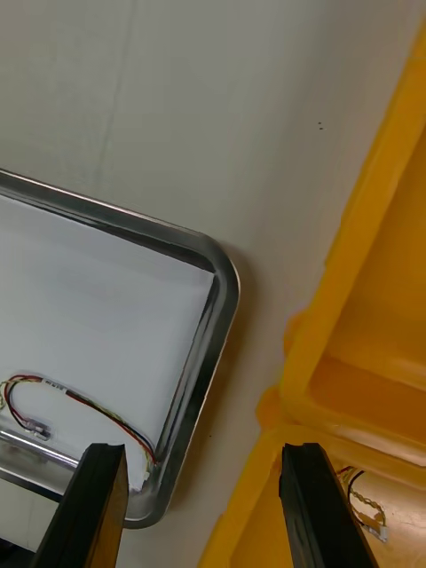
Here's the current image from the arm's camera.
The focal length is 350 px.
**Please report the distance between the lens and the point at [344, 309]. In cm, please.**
24.7 centimeters

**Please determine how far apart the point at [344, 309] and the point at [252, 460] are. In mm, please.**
119 millimeters

